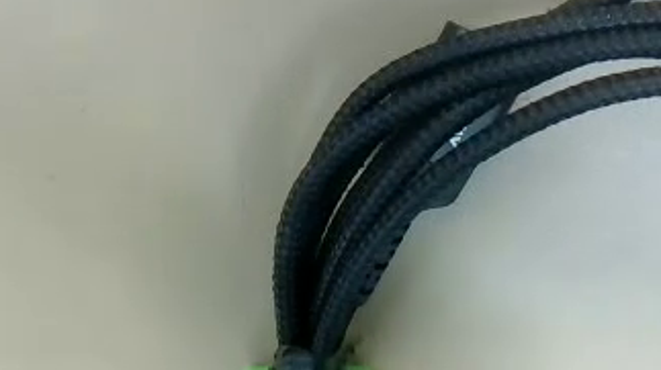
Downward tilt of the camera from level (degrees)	69
